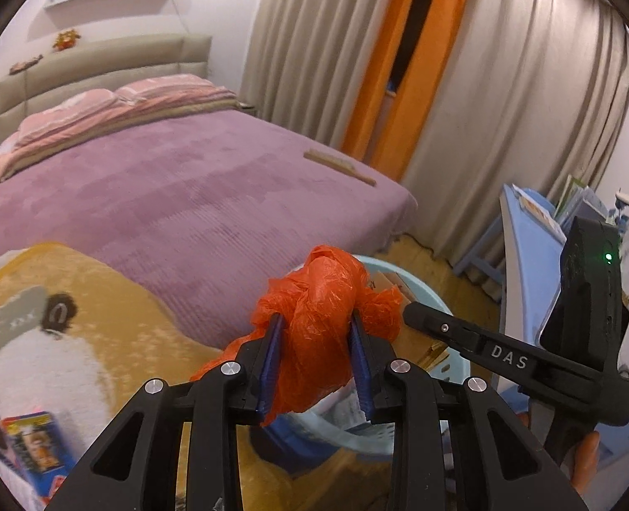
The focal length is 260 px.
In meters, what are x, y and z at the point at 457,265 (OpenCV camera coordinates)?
(1.006, 0.073, 1.610)

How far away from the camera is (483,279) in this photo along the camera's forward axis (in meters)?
1.541

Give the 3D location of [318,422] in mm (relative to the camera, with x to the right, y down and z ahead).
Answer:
(3, 142, 186)

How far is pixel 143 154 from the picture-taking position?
81.7 centimetres

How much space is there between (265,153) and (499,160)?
1.322m

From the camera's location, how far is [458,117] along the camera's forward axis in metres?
1.209

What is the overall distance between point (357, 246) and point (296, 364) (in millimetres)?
708

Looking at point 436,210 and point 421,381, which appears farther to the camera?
point 436,210

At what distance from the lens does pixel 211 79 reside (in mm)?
1868

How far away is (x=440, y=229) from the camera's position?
1.630m

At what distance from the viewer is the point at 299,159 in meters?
1.043

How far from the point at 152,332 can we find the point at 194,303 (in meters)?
0.261

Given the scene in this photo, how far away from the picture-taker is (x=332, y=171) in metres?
1.028

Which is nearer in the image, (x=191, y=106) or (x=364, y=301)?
(x=364, y=301)

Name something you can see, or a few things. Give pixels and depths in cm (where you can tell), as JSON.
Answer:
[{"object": "wooden stick", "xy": [338, 166], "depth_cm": 104.0}, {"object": "yellow plush blanket", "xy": [66, 313]}, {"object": "light blue perforated basket", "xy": [454, 367], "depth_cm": 28.2}, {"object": "purple cover", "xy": [183, 196], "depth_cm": 66.3}, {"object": "crumpled orange plastic bag", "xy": [321, 308], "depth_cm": 10.2}, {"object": "small printed box", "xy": [32, 446]}]

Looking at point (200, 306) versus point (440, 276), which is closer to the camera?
point (200, 306)

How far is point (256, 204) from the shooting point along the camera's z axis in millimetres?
713

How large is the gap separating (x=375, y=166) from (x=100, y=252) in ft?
5.519
